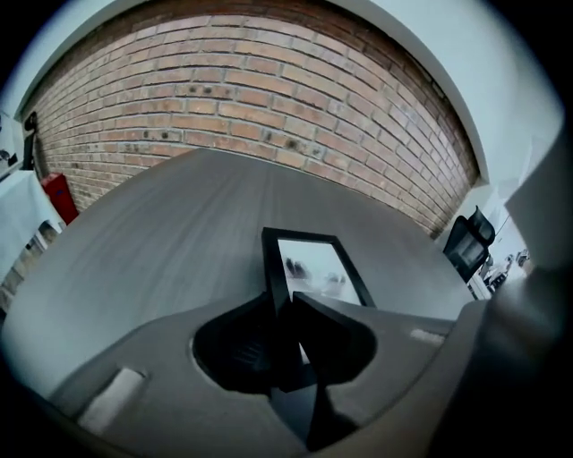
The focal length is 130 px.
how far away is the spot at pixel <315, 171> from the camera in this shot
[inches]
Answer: 20.8 inches
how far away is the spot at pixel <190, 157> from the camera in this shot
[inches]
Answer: 12.8 inches
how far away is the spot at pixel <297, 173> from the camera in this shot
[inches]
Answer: 19.3 inches
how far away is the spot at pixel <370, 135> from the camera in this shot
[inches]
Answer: 17.1 inches
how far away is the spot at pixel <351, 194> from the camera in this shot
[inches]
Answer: 19.7 inches
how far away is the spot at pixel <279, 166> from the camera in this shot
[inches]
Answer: 19.1 inches
